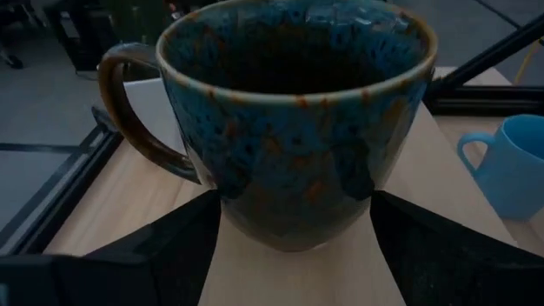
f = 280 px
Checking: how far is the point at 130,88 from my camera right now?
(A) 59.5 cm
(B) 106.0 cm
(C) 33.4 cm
C
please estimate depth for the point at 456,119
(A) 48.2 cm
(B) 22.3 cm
A
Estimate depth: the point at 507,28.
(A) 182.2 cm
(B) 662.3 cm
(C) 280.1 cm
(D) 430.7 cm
C
